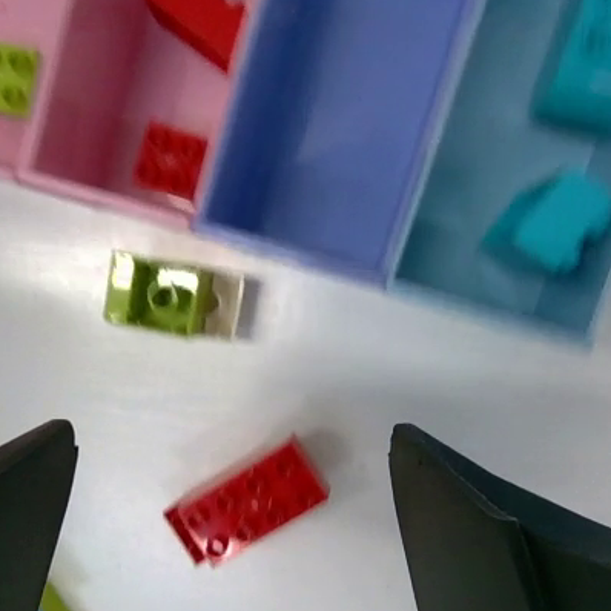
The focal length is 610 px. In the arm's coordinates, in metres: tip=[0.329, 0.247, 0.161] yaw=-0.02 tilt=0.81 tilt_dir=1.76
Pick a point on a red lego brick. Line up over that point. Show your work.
Red lego brick: pixel (217, 521)
Where the gripper would land: (308, 372)
Offset right in the image ≈ -0.037 m
Offset up in the image ≈ -0.065 m
Image right, in the arm's axes = (cos(yaw), sin(yaw)) = (cos(-0.02), sin(-0.02)) = (1.000, -0.020)
Image up, in the arm's axes = (-sin(yaw), cos(yaw)) = (0.020, 1.000)
Move = offset right × image right + offset up × image up = -0.037 × (1.000, -0.020) + (-0.065) × (0.020, 1.000) = (-0.038, -0.064) m
New position = tip + move = (0.329, 0.247) + (-0.038, -0.064) = (0.291, 0.183) m
Length of the move = √((-0.038)² + (-0.064)²) = 0.074 m
Lined up before the move (within 0.02 m)? 0.074 ≥ 0.02, so no
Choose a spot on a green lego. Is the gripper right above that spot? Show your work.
Green lego: pixel (5, 71)
Where the gripper would land: (308, 372)
Offset right in the image ≈ -0.144 m
Offset up in the image ≈ 0.144 m
Image right, in the arm's axes = (cos(yaw), sin(yaw)) = (cos(-0.02), sin(-0.02)) = (1.000, -0.020)
Image up, in the arm's axes = (-sin(yaw), cos(yaw)) = (0.020, 1.000)
Move = offset right × image right + offset up × image up = -0.144 × (1.000, -0.020) + 0.144 × (0.020, 1.000) = (-0.141, 0.147) m
New position = tip + move = (0.329, 0.247) + (-0.141, 0.147) = (0.188, 0.394) m
Length of the move = √((-0.141)² + 0.147²) = 0.204 m
Lined up (within 0.02 m)? 0.204 ≥ 0.02, so no
